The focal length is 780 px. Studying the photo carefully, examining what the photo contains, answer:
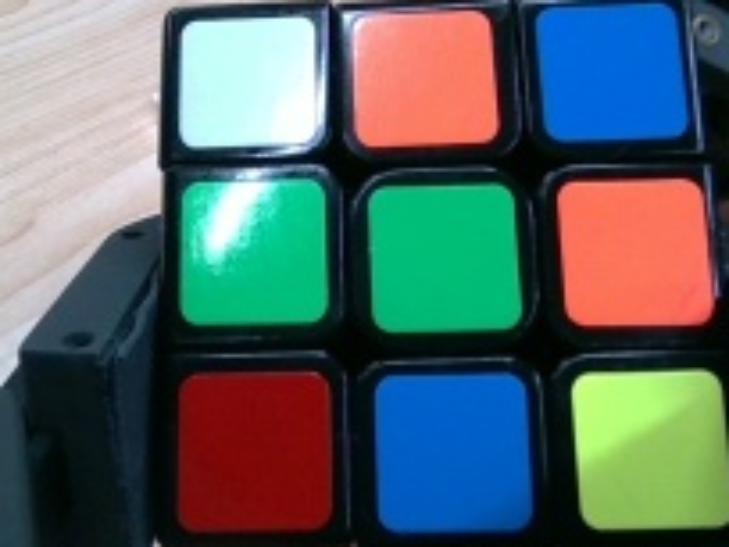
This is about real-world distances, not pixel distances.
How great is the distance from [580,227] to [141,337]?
0.046 m

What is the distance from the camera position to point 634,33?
8.4 centimetres

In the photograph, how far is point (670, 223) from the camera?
0.269 feet

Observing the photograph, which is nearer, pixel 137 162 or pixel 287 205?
pixel 287 205

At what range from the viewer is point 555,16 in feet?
0.277

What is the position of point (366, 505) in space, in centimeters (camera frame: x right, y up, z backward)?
(0.0, -2.4, -8.0)

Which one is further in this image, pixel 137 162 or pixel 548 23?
pixel 137 162

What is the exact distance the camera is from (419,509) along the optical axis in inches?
3.14

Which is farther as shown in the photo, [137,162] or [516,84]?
[137,162]

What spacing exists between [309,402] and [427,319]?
0.049 ft

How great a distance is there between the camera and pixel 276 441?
0.262 feet

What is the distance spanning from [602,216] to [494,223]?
0.44 inches

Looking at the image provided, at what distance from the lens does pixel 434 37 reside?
0.085 m

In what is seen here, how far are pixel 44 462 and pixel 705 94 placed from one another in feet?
0.371

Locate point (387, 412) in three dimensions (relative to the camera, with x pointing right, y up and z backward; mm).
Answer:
(2, -14, -80)

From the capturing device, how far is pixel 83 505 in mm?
74

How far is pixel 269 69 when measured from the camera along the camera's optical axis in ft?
0.283

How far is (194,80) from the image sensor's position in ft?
0.283

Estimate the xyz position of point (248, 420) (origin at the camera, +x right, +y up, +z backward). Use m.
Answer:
(-0.012, -0.015, -0.080)

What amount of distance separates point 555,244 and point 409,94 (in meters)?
0.023
